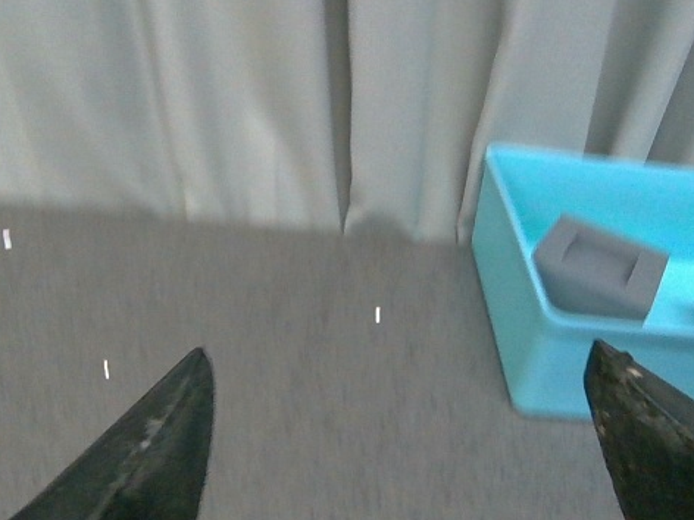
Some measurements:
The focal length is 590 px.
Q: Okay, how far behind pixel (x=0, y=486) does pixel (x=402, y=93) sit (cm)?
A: 16.0 centimetres
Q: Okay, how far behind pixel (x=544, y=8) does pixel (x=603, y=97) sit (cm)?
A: 7.4 centimetres
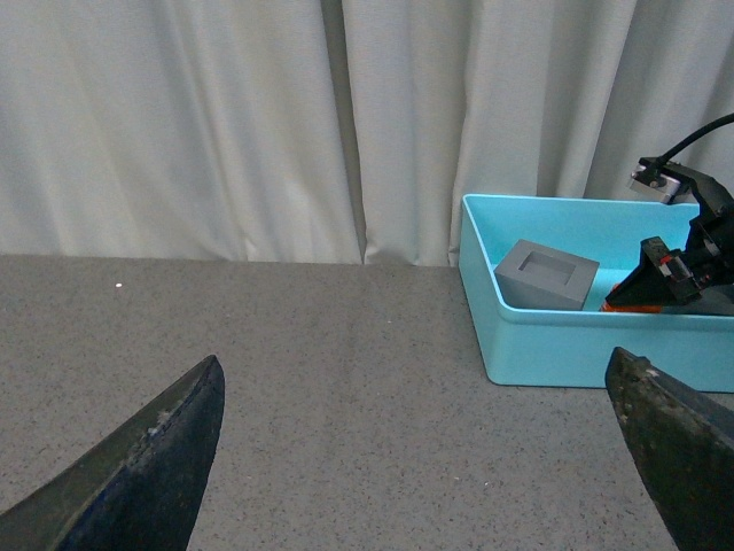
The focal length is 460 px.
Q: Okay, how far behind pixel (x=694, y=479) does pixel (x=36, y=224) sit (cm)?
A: 53.3 centimetres
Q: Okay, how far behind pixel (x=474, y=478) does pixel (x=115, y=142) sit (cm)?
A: 17.1 centimetres
